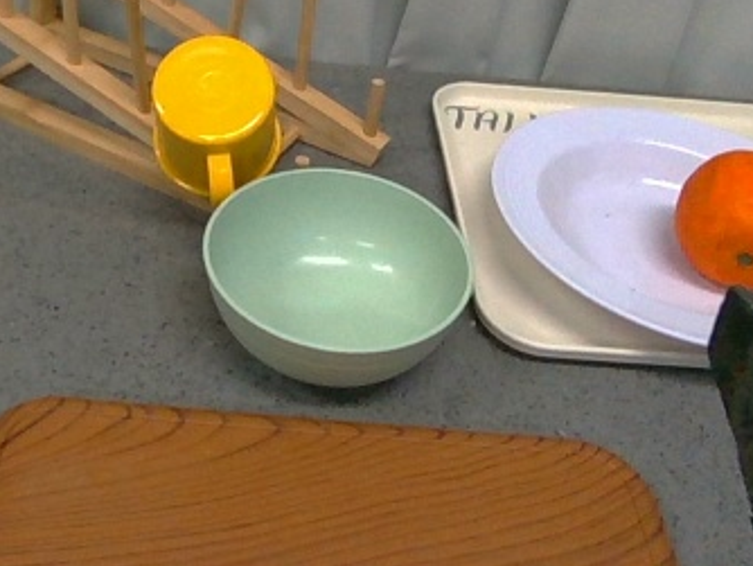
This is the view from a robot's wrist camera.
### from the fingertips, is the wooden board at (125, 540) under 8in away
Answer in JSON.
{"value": false}

